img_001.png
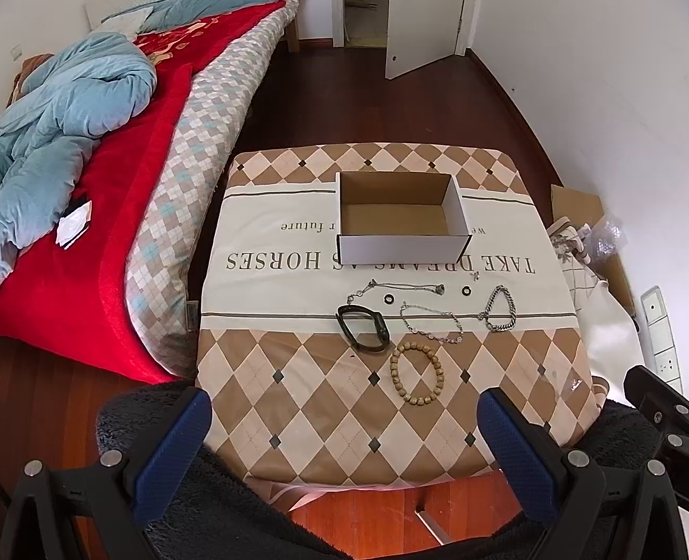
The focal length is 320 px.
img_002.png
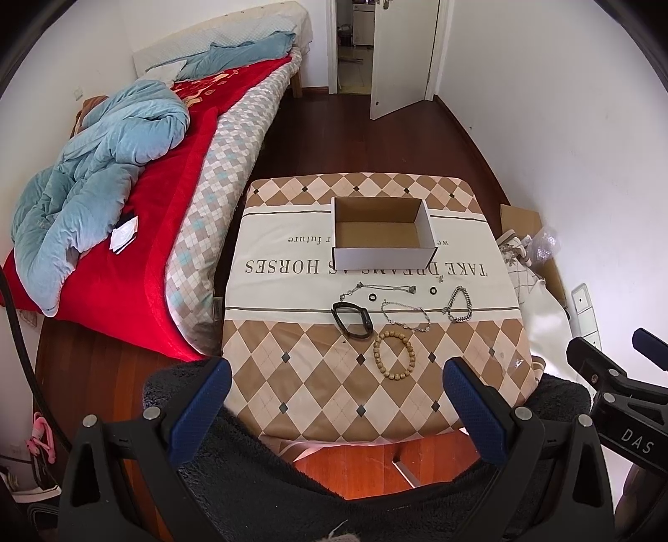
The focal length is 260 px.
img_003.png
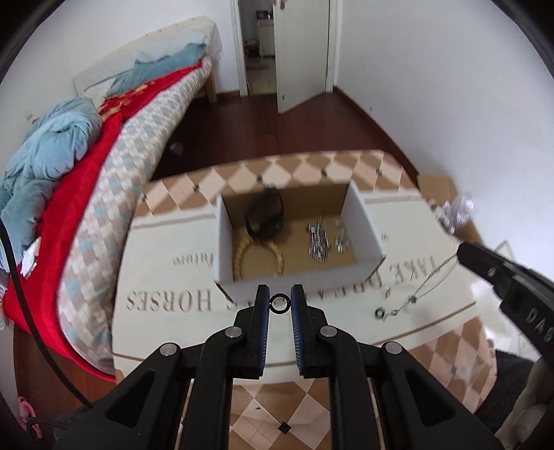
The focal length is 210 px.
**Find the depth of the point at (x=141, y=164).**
around 47.1 cm

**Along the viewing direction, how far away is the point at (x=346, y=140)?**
around 125.1 cm

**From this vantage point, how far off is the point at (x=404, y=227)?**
around 31.3 cm

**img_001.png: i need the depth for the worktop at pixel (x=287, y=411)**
around 37.1 cm

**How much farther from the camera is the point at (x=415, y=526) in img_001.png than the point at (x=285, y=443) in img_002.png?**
29.1 cm

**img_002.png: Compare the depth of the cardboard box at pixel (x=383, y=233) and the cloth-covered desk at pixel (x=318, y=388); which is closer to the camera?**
the cloth-covered desk

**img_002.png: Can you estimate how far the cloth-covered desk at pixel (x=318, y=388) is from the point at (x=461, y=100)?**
around 203.9 cm

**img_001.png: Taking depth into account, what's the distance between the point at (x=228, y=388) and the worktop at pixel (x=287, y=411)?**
around 8.4 cm

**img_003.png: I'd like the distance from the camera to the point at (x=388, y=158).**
around 42.2 cm

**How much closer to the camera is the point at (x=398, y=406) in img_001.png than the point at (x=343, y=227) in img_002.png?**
15.3 cm

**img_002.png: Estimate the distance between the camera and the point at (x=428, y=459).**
around 63.1 cm

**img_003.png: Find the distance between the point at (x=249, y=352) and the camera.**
around 7.3 cm

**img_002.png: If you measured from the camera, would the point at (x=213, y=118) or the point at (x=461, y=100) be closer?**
the point at (x=213, y=118)

